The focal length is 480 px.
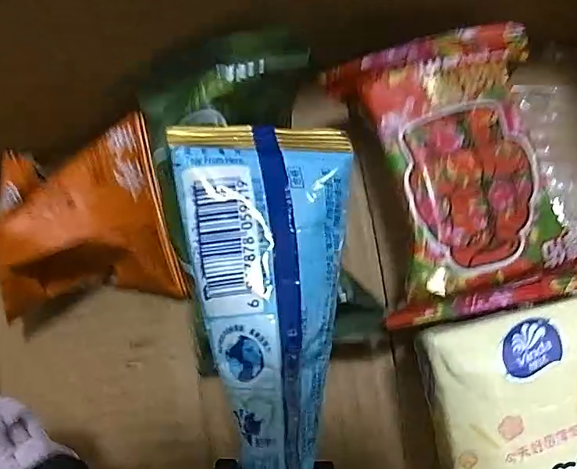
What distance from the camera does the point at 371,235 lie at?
0.636 feet

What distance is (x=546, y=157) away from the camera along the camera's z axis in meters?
0.183

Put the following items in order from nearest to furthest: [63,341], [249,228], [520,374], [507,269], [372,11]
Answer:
[249,228] < [520,374] < [507,269] < [372,11] < [63,341]

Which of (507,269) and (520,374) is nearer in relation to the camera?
(520,374)

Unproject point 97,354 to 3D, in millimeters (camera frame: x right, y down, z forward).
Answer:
(-88, 53, 206)

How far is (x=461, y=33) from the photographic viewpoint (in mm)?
161

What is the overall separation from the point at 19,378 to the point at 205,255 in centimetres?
18.7

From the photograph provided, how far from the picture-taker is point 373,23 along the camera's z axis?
17.8 cm

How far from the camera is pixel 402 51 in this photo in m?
0.167

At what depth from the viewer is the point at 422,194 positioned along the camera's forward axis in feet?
0.524

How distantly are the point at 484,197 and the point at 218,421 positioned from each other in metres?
0.136

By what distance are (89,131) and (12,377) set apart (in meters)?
0.132

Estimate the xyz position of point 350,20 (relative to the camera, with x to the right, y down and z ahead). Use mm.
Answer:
(24, -86, 177)

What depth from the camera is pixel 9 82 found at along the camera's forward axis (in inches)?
6.80

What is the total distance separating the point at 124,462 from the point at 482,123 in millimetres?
201

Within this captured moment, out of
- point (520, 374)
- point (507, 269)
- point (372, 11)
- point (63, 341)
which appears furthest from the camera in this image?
point (63, 341)

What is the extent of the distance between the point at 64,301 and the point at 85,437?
0.067 m

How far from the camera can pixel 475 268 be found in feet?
0.491

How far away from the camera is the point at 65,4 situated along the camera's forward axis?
145 mm

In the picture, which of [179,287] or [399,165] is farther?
[179,287]

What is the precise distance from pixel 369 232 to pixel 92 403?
0.478ft

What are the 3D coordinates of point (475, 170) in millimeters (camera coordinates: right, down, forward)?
(62, -24, 153)

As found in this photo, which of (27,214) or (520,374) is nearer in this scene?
(520,374)
